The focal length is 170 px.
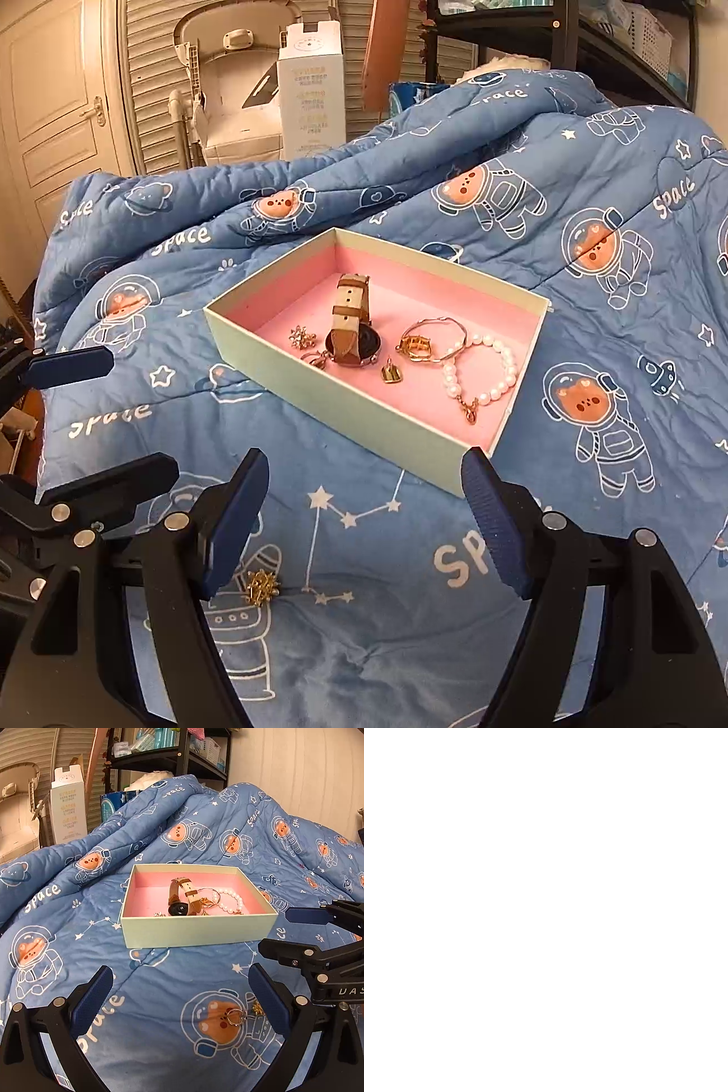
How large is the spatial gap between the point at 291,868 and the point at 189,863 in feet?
1.044

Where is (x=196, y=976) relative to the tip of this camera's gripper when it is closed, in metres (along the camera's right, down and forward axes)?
(0.017, 0.033, 0.049)

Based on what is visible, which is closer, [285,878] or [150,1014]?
[150,1014]

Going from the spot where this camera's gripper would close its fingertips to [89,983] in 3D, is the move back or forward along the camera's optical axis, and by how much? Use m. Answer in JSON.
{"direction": "back", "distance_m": 0.047}

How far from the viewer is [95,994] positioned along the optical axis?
8.0 cm

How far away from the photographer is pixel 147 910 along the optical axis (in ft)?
0.878

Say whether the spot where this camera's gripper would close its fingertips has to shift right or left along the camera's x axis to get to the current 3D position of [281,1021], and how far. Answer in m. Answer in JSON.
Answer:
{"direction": "right", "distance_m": 0.048}

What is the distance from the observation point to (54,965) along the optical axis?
151 millimetres

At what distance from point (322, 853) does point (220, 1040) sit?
0.619 metres

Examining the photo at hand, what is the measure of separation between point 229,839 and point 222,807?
8.4 centimetres

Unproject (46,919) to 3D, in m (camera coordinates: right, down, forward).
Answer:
(-0.197, 0.012, 0.194)

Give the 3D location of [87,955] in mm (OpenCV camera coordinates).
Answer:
(-113, 53, 177)

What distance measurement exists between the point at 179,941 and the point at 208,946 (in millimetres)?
41

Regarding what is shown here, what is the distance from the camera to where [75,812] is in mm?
411

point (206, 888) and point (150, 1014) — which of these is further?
point (206, 888)

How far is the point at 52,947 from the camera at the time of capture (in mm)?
170

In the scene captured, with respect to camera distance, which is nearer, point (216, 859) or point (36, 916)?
point (36, 916)

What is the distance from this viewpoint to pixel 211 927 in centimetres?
20.0

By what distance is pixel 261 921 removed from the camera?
0.208 metres

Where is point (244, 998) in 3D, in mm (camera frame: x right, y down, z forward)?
(67, 93, 156)

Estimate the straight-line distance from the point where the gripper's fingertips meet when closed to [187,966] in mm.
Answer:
64

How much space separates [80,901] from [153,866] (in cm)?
14.4

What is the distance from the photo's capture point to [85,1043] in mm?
95

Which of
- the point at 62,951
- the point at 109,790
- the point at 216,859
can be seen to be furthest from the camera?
the point at 109,790

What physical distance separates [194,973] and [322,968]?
0.434 ft

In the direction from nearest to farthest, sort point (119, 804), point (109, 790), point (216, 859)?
point (216, 859) < point (119, 804) < point (109, 790)

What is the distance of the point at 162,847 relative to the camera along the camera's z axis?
1.186ft
